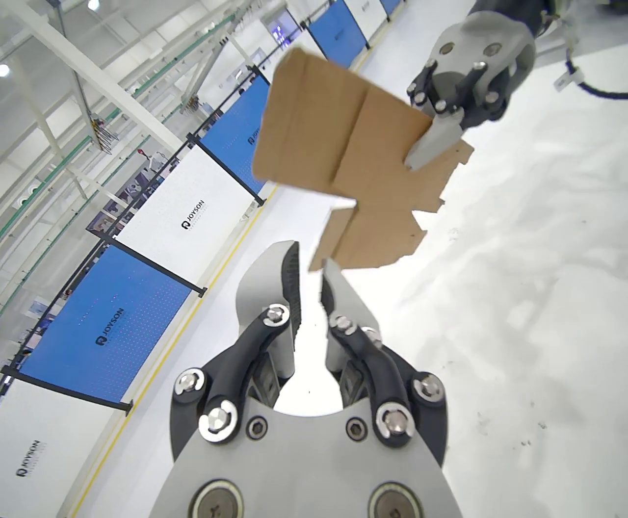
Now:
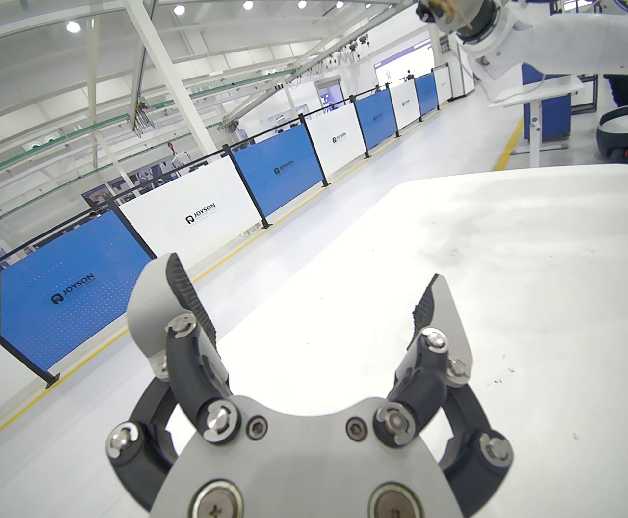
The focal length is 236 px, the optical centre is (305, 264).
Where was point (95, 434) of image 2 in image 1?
hidden
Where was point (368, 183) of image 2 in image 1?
hidden
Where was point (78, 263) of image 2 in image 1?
[105, 302]
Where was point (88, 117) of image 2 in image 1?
[55, 155]
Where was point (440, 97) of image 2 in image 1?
out of view
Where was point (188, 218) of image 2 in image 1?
[184, 223]
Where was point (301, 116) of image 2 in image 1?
[254, 68]
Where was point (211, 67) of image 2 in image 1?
[148, 49]
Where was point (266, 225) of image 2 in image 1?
[261, 202]
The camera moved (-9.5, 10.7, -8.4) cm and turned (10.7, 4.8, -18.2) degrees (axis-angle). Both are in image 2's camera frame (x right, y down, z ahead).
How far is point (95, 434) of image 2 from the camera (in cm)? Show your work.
In image 1: hidden, so can't triangulate
Estimated depth ~ 120.7 cm
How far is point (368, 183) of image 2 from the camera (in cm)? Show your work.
In image 1: hidden, so can't triangulate
Estimated depth ~ 321.4 cm
